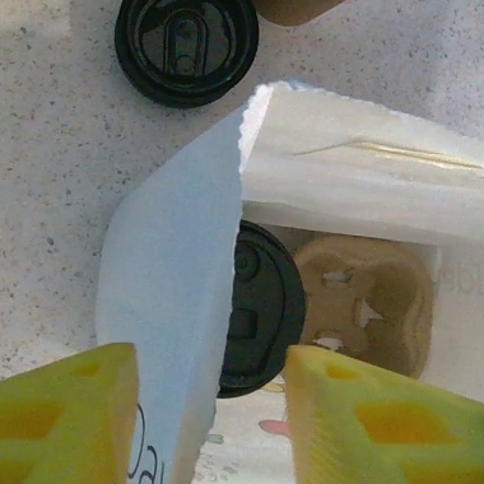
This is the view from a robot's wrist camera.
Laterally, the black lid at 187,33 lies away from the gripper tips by 0.017 meters to the left.
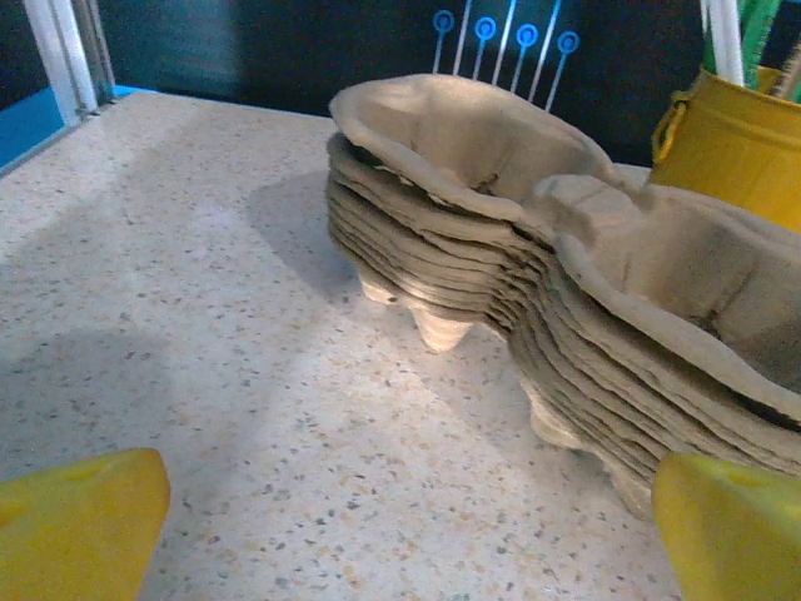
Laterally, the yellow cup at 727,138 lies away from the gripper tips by 0.165 meters to the right.
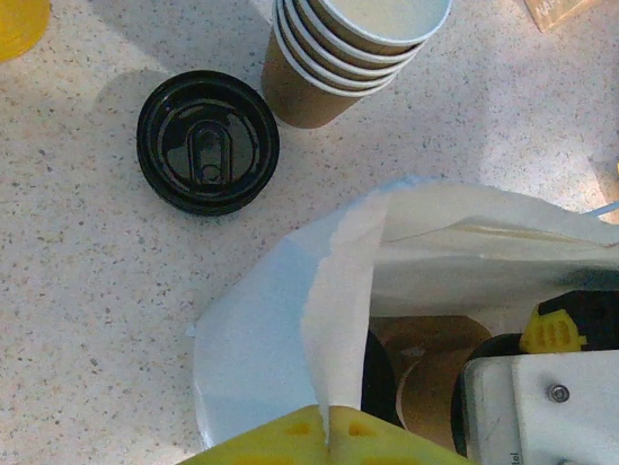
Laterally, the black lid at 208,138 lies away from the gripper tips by 0.083 meters to the left.
